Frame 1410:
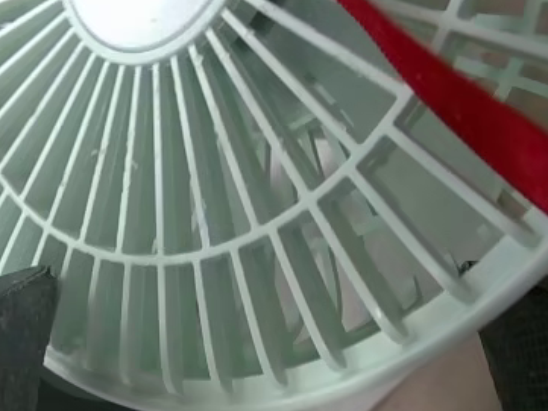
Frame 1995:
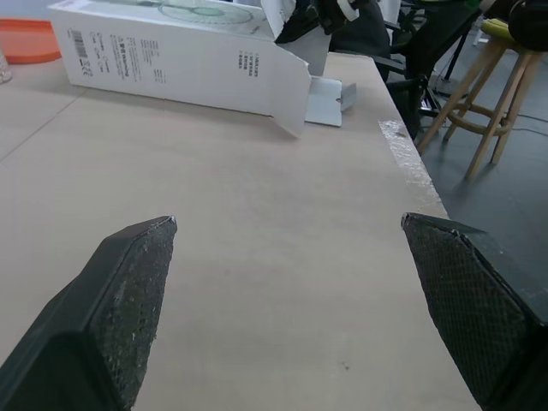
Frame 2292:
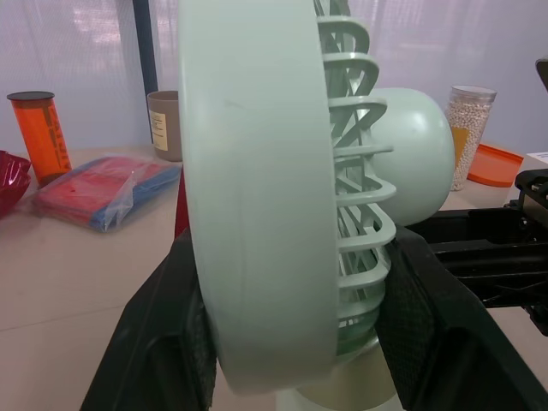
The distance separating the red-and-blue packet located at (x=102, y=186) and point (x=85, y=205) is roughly 1.5 inches.
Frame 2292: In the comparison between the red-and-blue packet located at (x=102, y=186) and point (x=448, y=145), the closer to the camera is point (x=448, y=145).
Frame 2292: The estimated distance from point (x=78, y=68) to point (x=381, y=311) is 28.1 inches.
